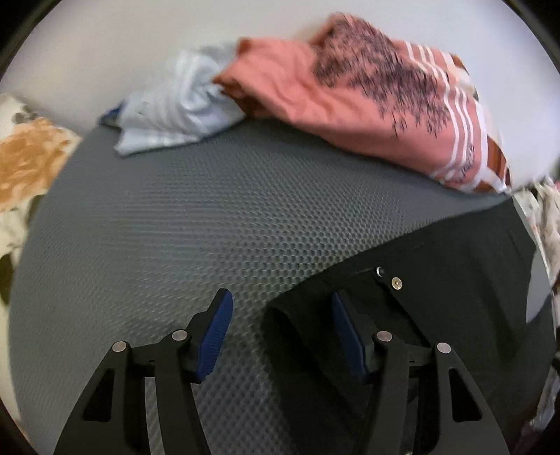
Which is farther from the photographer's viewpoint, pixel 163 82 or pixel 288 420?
pixel 163 82

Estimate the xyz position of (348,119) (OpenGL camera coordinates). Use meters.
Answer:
(0.067, 0.116, -0.185)

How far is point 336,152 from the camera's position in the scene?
0.796 feet

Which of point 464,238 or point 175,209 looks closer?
point 175,209

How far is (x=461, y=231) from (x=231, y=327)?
0.280 metres

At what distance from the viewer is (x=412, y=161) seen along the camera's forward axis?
0.716 ft

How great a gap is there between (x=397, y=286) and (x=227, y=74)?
0.246 meters

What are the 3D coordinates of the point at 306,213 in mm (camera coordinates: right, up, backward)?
(22, 19, -186)

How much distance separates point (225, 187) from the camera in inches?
7.28

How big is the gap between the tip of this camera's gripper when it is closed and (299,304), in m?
0.014

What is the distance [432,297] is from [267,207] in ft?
0.549

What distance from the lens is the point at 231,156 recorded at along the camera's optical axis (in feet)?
0.677

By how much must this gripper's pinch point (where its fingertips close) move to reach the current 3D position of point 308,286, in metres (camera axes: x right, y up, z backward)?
(0.018, 0.003, -0.005)

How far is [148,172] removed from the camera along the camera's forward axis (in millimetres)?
178

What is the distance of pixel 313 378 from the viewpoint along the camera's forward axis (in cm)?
11.5

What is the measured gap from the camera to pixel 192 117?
0.181 meters

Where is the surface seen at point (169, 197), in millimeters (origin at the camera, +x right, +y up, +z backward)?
(-97, 34, -168)

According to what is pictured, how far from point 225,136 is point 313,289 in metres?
0.190

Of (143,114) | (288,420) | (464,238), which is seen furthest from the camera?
(464,238)

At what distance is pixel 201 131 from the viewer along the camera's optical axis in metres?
0.199

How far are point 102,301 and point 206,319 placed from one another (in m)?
0.100

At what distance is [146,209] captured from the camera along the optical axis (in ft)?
0.519

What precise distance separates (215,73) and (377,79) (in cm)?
17.9

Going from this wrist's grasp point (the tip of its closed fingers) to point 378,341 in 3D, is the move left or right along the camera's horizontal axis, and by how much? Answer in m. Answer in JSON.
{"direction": "right", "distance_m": 0.038}

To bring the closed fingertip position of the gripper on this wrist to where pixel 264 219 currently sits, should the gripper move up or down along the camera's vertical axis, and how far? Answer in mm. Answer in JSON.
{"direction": "up", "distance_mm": 48}

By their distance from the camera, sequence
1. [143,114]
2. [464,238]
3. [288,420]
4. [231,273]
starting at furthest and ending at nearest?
[464,238] > [143,114] > [231,273] > [288,420]

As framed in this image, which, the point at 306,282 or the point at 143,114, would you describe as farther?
the point at 143,114
